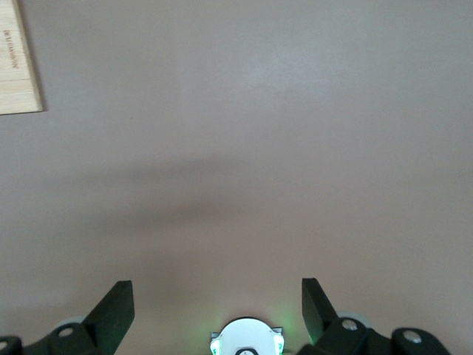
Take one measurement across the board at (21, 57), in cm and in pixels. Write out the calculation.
Actual span: about 17.9 cm
Opposite edges: (21, 18), (21, 112)
Span in pixels = 112 - 18 = 94 px
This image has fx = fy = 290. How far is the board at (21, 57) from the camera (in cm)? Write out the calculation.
Distance from the camera = focal length * actual span / span in pixels = 290 * 17.9 / 94 = 55.2 cm
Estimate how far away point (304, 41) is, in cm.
57.2
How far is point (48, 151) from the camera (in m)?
0.625
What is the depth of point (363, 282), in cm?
70.0
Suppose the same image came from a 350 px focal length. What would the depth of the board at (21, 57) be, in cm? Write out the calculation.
Distance from the camera = focal length * actual span / span in pixels = 350 * 17.9 / 94 = 66.6 cm
